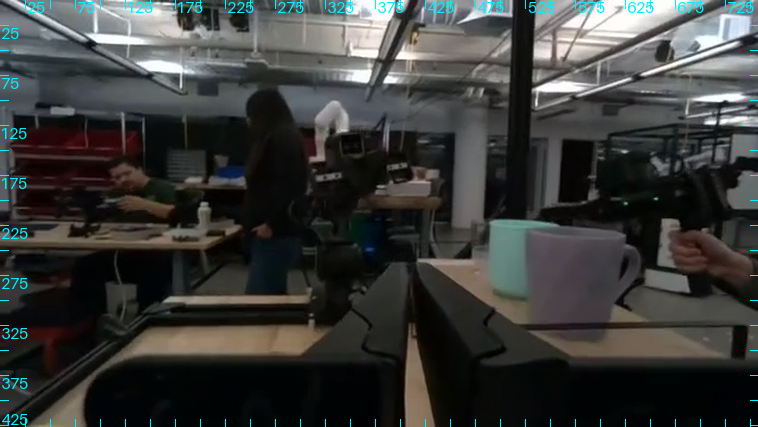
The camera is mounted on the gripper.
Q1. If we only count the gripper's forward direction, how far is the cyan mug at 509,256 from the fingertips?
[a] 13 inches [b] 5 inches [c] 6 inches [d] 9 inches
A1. a

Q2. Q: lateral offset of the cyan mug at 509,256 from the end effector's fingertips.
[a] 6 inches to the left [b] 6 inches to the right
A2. b

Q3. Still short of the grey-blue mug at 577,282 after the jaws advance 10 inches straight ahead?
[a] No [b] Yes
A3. a

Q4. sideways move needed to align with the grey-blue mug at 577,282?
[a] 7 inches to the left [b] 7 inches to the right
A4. b

